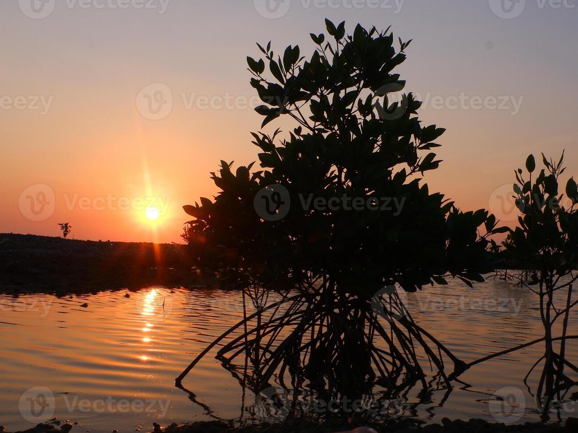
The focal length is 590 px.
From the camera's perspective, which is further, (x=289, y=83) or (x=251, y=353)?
(x=251, y=353)

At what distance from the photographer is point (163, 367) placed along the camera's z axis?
37.8ft

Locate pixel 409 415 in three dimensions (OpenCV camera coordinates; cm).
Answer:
(181, 299, 896)

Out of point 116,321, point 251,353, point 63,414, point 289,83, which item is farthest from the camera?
point 116,321

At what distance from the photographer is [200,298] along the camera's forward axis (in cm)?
2565

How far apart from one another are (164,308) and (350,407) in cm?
1298

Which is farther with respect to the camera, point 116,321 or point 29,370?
point 116,321

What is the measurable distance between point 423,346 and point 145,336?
734cm

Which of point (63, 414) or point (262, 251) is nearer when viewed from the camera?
point (63, 414)

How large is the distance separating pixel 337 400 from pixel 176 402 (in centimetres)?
259

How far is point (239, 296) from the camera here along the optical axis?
27.0 m

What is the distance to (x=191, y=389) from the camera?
10.0 m

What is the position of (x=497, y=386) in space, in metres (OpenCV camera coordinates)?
(3.91, 3.20, 11.28)

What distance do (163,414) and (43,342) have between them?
5.88 metres

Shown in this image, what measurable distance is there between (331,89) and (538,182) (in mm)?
3795

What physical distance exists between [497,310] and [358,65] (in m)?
19.1

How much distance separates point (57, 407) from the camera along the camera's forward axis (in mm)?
8292

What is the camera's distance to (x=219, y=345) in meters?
14.4

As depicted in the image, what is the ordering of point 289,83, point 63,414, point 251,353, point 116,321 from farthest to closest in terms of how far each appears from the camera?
point 116,321 → point 251,353 → point 289,83 → point 63,414

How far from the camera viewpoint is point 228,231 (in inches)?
386

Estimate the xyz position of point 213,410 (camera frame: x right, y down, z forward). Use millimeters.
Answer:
(-1143, 2924, 8826)

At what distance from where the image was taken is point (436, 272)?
9430mm

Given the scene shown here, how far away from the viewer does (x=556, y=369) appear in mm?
10623
